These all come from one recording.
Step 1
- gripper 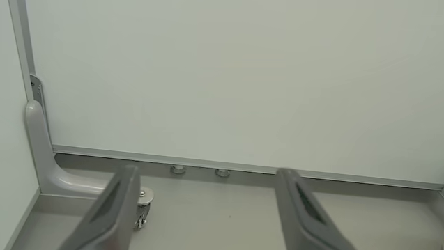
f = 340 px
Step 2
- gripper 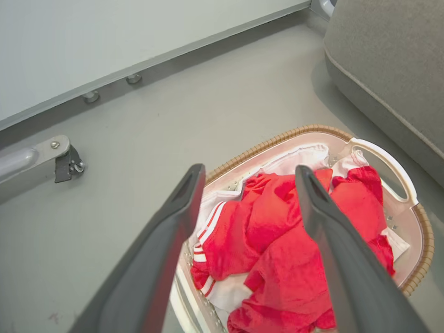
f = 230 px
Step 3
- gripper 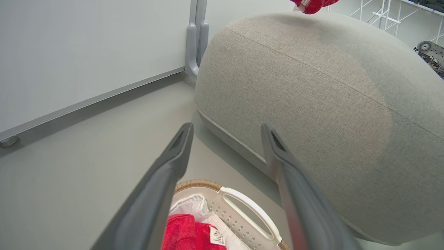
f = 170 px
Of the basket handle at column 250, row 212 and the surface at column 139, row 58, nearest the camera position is the basket handle at column 250, row 212.
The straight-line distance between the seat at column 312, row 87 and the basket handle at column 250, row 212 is 22.7 cm.
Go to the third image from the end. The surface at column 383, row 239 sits 77.4 cm from the camera.
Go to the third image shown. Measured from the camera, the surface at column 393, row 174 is 24.5 cm away.
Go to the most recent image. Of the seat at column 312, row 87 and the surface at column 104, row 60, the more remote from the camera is the surface at column 104, row 60.
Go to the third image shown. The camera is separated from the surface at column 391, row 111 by 24.1 cm.
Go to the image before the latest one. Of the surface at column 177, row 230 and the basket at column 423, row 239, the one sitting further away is the basket at column 423, row 239.
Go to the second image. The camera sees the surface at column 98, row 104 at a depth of 58.9 cm.
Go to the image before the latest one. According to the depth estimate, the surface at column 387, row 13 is 30.0 cm from the camera.
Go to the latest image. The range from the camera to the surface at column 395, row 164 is 24.1 cm.
